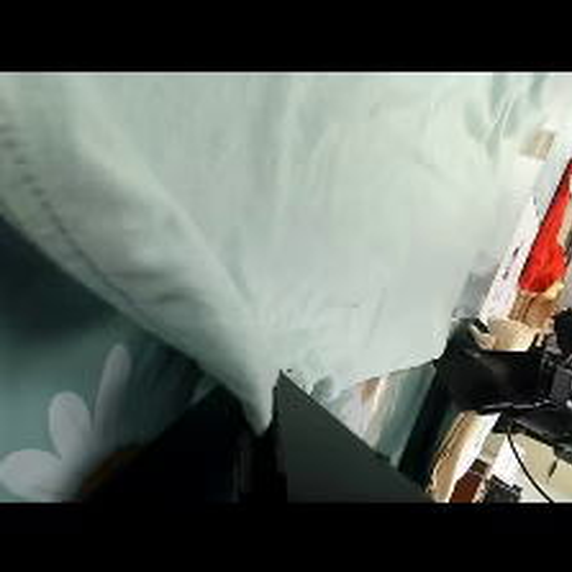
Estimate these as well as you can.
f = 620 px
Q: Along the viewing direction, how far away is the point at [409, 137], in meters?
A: 0.346
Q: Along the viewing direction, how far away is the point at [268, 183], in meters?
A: 0.233
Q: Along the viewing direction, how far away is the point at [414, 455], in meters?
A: 0.828
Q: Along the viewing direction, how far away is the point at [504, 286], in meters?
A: 1.073
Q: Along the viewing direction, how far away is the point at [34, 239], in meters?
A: 0.147
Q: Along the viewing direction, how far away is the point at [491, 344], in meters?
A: 0.800
